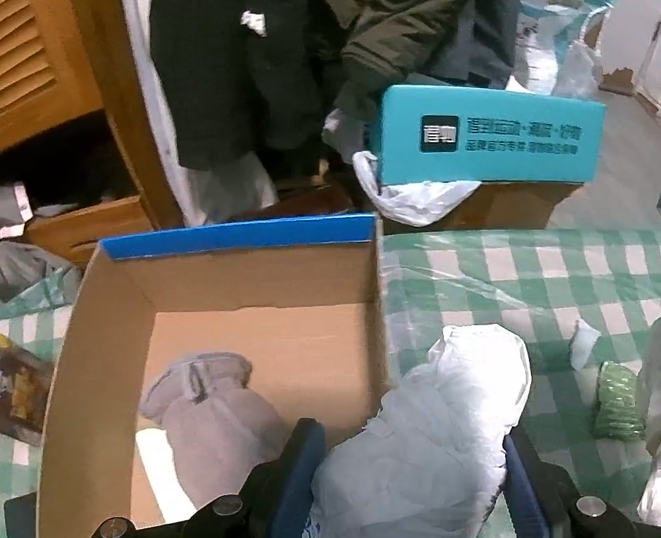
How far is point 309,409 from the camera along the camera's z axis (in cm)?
30.6

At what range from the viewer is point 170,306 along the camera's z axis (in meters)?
0.365

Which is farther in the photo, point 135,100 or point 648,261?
point 135,100

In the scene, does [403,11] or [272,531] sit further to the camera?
[403,11]

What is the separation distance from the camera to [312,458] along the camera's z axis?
101mm

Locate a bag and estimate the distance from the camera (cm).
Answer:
(430, 472), 8.4 cm

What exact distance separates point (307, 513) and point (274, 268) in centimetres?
23.6

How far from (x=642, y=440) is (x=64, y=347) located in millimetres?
482

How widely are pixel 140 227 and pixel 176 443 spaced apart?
2.080ft

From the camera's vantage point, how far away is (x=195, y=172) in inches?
26.65

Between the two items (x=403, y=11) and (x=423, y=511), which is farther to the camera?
(x=403, y=11)

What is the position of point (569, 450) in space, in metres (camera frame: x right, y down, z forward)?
(0.194, 0.148, 0.266)

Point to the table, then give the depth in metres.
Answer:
(542, 280), 0.365 metres

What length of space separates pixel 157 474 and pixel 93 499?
0.062m

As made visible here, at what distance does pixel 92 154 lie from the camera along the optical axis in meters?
0.965

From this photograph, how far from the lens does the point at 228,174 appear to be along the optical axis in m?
0.752

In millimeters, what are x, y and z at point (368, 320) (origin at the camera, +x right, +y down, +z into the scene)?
(33, 44, 344)

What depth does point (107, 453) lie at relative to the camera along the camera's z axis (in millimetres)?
261

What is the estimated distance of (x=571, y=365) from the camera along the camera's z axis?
0.312 meters
